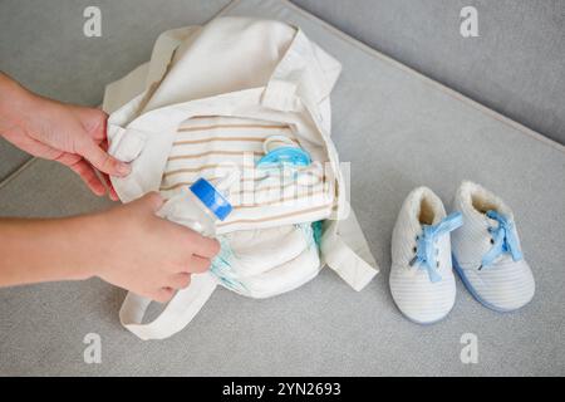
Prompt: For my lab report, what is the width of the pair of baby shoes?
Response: 135 mm.

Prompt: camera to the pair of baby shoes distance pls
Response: 687 mm.

